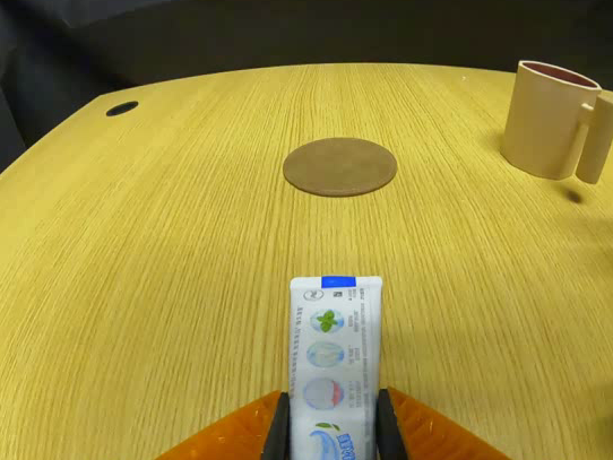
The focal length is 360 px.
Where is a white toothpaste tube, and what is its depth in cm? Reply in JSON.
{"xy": [334, 404], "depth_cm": 12.1}
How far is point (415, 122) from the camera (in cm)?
31.5
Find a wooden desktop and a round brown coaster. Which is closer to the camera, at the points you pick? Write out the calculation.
Wooden desktop: at (117, 291), depth ≈ 17.4 cm
Round brown coaster: at (339, 166), depth ≈ 25.3 cm
Compare the depths: 17.4 < 25.3
Closer to the camera: wooden desktop
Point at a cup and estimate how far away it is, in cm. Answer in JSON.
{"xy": [555, 133], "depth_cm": 21.8}
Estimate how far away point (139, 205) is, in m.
0.228
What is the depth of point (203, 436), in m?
0.098
